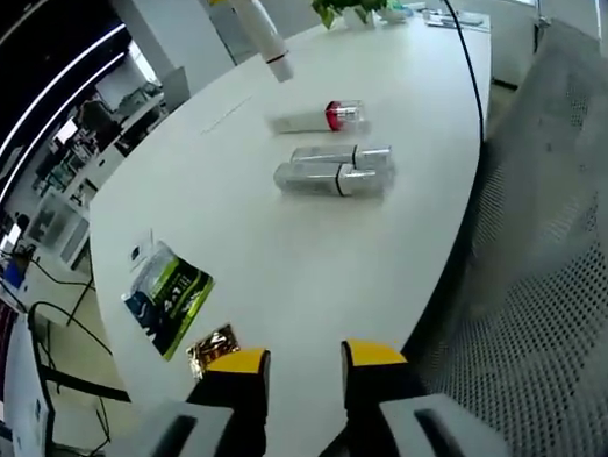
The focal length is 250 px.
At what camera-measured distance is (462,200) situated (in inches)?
8.39

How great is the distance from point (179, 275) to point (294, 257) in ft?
0.52

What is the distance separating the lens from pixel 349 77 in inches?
18.58

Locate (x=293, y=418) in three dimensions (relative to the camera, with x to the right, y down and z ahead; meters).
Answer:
(-0.009, 0.152, 0.154)

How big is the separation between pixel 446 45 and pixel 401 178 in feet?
2.08

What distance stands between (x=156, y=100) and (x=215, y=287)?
272.9 cm

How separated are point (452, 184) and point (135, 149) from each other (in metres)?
1.14

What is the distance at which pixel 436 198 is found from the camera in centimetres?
22.6

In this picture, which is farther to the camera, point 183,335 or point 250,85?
point 250,85

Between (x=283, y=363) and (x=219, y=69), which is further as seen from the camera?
(x=219, y=69)

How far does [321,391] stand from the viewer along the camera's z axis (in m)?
0.16

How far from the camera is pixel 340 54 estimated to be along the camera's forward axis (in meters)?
0.62

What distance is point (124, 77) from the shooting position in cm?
331.1

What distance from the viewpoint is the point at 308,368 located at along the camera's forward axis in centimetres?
17.7

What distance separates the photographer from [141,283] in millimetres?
305

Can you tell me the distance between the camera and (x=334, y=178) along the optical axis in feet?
0.83

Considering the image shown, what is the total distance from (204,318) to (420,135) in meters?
0.35

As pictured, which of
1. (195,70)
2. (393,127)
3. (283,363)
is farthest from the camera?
(195,70)

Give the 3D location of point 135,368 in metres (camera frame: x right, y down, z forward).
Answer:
(-0.221, 0.181, 0.224)

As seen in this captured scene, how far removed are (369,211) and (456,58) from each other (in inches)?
21.48

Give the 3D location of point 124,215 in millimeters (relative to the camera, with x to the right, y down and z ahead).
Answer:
(-431, -32, 476)

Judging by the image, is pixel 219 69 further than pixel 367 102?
Yes

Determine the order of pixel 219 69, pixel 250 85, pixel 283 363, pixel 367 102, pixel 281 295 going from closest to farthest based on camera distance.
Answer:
pixel 283 363
pixel 281 295
pixel 367 102
pixel 250 85
pixel 219 69
